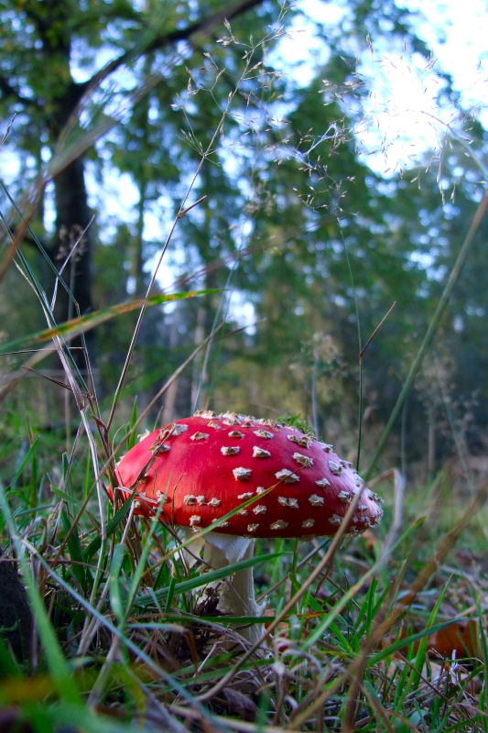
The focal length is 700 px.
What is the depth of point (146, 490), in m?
0.299
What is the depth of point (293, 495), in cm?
28.8
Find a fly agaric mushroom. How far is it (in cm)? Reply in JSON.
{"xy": [245, 489], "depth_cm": 28.6}
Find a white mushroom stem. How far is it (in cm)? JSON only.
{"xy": [233, 584], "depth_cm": 33.0}
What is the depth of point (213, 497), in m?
0.286
